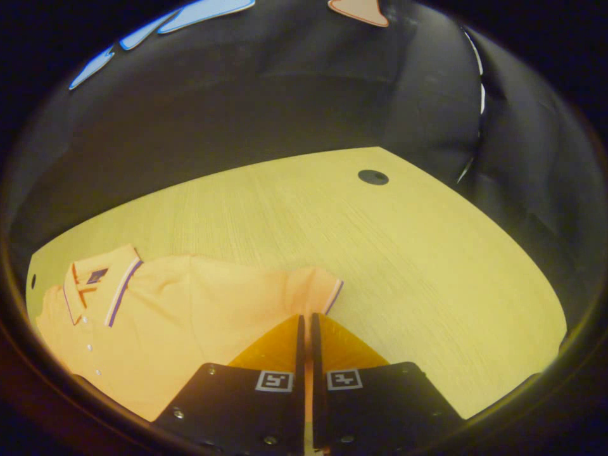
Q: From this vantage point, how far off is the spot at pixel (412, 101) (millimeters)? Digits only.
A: 314
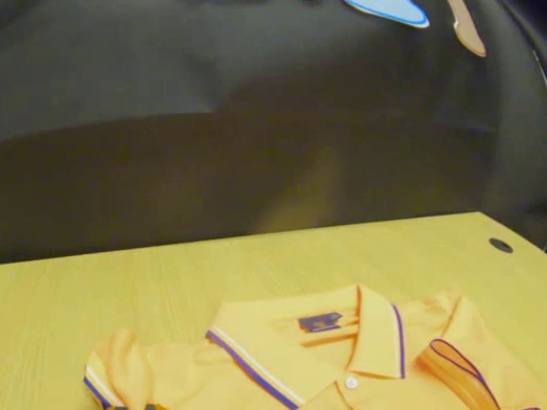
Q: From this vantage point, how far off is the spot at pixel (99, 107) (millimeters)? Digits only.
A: 348
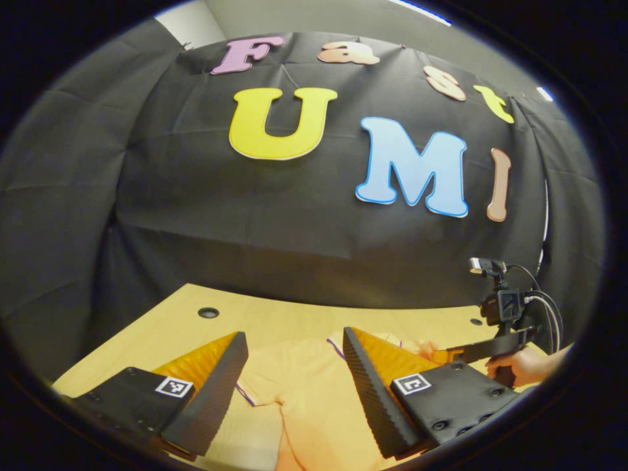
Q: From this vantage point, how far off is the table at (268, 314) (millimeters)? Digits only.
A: 562
